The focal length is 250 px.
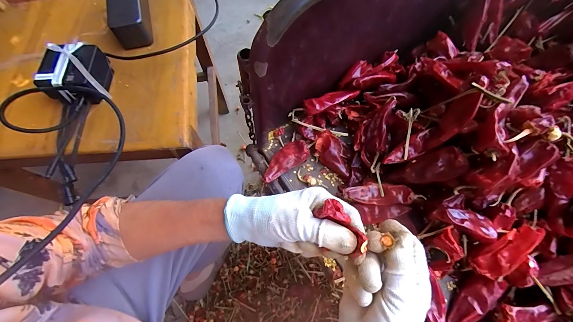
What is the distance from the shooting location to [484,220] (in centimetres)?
29.0

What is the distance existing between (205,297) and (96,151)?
0.462 metres

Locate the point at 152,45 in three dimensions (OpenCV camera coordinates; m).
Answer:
(-0.242, -0.209, 0.452)

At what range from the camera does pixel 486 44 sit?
39.9 centimetres

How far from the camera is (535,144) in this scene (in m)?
0.259

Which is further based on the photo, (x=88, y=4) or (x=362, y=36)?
(x=88, y=4)

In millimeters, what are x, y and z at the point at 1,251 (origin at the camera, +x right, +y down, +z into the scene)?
(-245, 77, 214)

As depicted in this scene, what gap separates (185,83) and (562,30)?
0.565 meters

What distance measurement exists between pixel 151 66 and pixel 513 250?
0.578m

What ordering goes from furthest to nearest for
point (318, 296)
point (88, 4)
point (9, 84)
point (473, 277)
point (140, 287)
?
1. point (318, 296)
2. point (88, 4)
3. point (9, 84)
4. point (140, 287)
5. point (473, 277)

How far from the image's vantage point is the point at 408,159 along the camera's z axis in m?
0.320

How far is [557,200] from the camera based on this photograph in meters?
0.282

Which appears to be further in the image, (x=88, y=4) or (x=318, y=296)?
(x=318, y=296)

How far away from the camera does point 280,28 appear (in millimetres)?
213

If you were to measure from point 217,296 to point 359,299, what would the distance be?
1.750 ft

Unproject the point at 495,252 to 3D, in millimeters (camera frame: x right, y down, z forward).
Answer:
(244, 108, 293)

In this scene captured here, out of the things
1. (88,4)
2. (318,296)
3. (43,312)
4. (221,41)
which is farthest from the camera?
(221,41)

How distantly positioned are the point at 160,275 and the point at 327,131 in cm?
32.7

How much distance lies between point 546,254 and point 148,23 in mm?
698

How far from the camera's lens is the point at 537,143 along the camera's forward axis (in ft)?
0.847

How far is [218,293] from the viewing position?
646 millimetres

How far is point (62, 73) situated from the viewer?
1.218 ft
